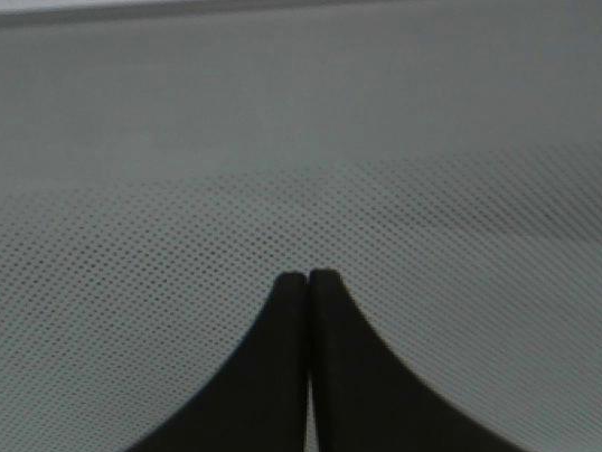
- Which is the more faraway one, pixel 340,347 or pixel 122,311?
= pixel 122,311
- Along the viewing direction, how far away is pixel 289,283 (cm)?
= 11.3
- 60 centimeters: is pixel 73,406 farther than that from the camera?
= No.
